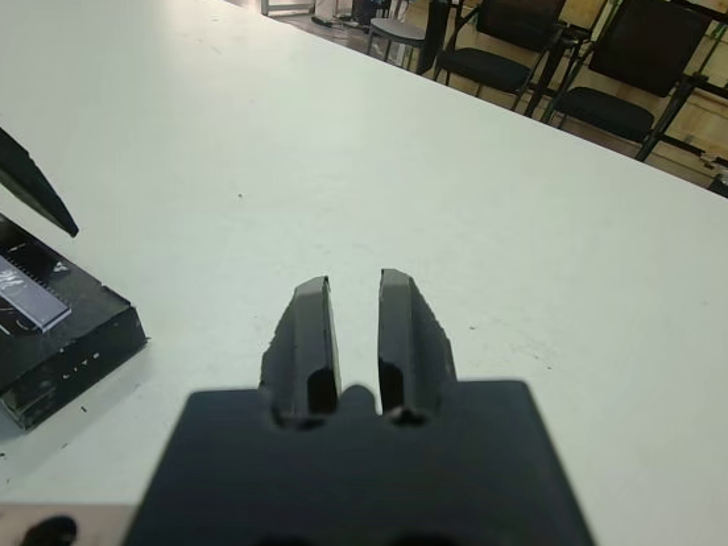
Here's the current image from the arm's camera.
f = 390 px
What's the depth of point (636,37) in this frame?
199.8 cm
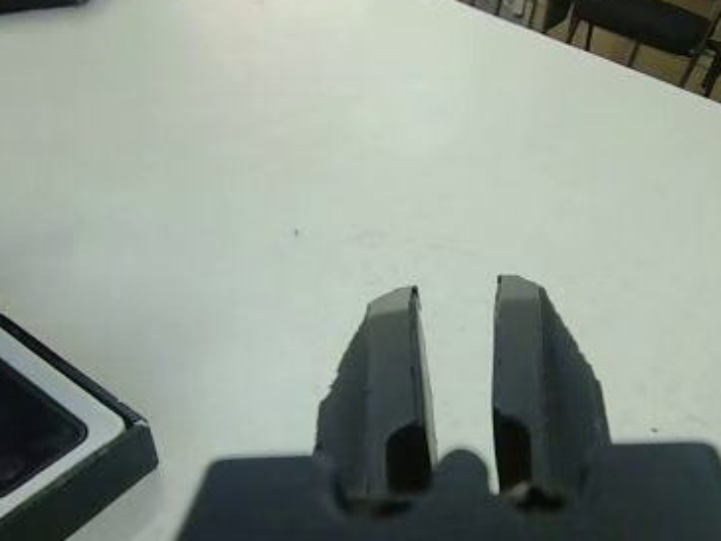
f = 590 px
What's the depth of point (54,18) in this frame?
47.1 cm
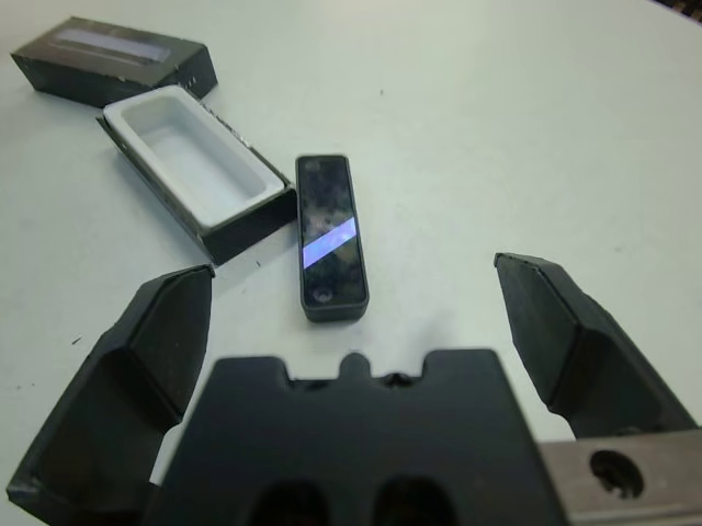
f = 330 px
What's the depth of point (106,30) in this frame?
20.0 cm
